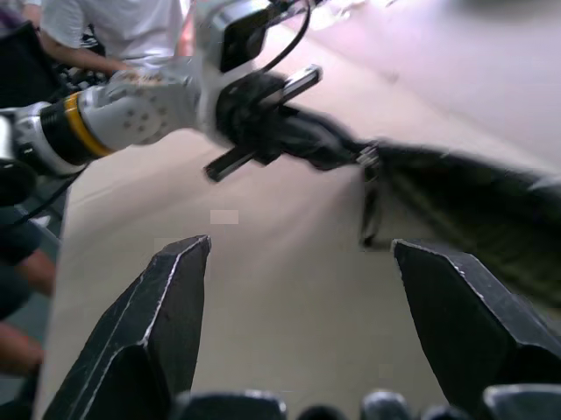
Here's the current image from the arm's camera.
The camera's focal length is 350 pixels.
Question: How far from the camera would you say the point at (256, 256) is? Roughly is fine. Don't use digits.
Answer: Twenty-seven centimetres.

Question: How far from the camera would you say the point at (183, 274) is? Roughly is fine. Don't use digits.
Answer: Eight centimetres.

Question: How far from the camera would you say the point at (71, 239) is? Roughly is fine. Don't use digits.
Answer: Thirty-seven centimetres.

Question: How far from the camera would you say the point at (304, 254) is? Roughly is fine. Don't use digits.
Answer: Twenty-six centimetres.

